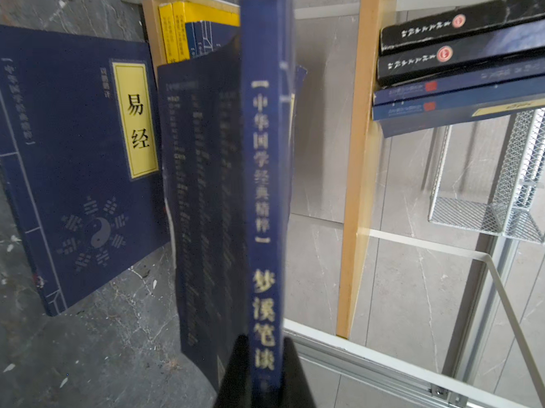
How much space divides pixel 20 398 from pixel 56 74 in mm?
221

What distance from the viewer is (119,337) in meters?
0.280

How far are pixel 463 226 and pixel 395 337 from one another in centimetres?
35.7

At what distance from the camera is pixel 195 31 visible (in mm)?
213

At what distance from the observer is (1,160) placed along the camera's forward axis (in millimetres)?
165

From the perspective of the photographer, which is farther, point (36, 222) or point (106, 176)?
point (106, 176)

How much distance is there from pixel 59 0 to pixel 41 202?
134 millimetres

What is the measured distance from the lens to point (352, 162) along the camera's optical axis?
20.0cm

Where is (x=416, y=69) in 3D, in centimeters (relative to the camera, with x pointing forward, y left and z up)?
(17.8, -9.2, 8.1)

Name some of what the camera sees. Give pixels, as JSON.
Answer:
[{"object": "navy book", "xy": [265, 157]}]

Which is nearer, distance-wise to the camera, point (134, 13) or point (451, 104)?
point (451, 104)

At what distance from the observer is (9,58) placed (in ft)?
0.525

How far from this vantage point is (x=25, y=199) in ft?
0.589

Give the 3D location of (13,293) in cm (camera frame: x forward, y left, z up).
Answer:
(19.0, 17.8, -5.7)

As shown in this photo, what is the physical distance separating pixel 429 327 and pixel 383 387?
0.605 feet

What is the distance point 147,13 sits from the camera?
0.219 metres

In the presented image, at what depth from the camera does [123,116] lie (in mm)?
232

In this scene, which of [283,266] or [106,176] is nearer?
[283,266]
